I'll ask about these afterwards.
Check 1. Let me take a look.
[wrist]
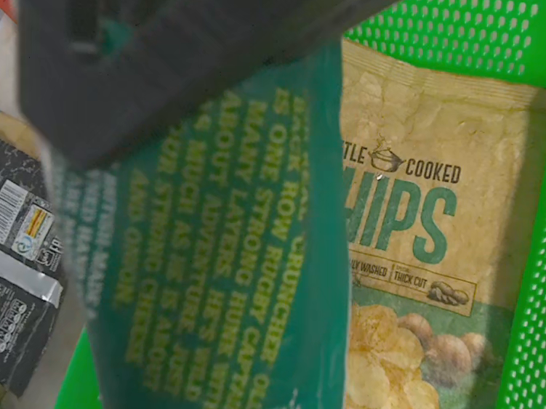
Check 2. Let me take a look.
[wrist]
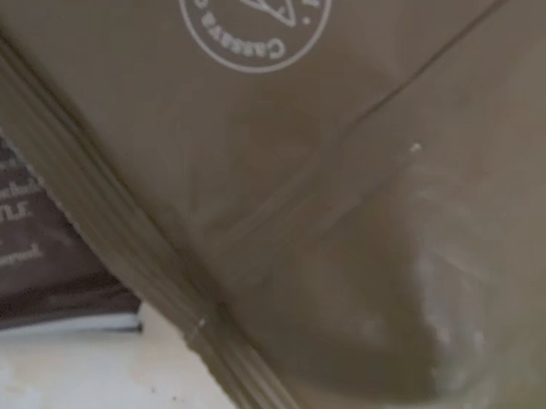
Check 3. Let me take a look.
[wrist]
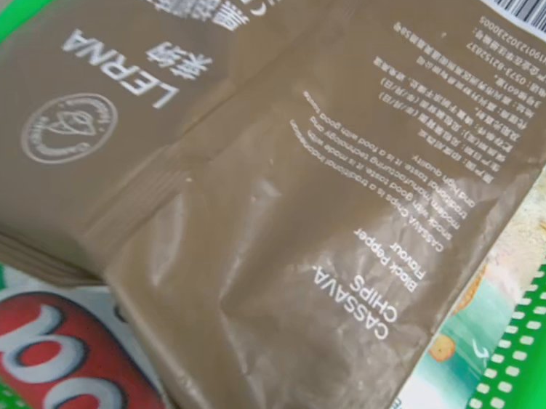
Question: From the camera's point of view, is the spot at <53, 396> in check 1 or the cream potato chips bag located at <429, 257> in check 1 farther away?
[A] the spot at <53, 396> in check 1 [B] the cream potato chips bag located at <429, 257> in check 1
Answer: [A]

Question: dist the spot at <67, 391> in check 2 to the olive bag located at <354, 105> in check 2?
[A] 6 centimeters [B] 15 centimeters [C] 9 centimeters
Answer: [C]

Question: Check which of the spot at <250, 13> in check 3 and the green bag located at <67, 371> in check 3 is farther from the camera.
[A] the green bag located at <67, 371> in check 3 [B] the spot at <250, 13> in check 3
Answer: [B]

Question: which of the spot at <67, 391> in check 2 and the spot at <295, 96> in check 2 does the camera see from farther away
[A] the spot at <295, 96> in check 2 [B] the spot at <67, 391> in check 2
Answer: [B]

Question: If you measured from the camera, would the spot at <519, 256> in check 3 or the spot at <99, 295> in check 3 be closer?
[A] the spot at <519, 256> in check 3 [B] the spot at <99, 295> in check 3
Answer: [B]

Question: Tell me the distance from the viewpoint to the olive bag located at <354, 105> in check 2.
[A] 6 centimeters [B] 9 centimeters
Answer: [B]

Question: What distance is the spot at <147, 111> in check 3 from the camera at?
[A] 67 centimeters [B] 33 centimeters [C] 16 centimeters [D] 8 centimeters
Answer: [C]

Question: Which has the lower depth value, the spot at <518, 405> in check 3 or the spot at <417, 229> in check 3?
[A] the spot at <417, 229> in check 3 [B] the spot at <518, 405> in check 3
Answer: [A]

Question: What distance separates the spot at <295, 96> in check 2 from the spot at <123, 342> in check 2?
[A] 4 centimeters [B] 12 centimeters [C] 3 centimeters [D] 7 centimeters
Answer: [D]

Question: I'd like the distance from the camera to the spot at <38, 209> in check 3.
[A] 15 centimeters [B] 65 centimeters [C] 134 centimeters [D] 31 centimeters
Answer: [A]

